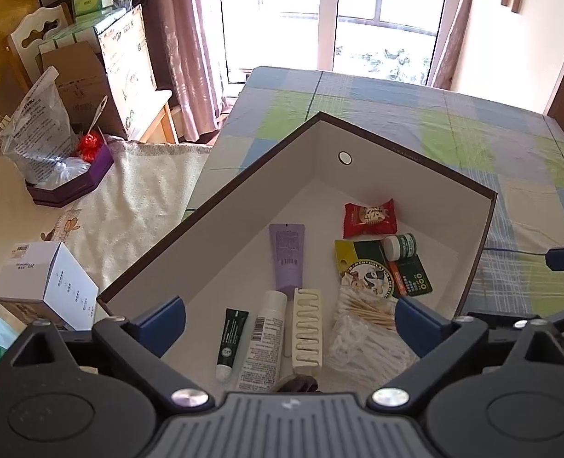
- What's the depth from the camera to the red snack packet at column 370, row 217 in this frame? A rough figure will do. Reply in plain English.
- Close to 430 millimeters.
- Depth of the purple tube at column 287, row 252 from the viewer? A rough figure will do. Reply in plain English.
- I'd say 402 millimeters.
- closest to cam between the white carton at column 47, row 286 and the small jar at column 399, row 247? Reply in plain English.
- The small jar is nearer.
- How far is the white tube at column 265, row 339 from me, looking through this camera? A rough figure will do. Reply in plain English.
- It's about 334 millimeters away.
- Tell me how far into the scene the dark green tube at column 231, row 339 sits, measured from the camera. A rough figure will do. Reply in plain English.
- About 344 millimeters.
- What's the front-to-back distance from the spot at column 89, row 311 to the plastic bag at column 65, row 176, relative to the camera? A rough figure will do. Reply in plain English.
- The plastic bag at column 65, row 176 is 213 millimeters farther back.
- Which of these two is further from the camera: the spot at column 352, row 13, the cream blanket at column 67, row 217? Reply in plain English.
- I'd go with the spot at column 352, row 13.
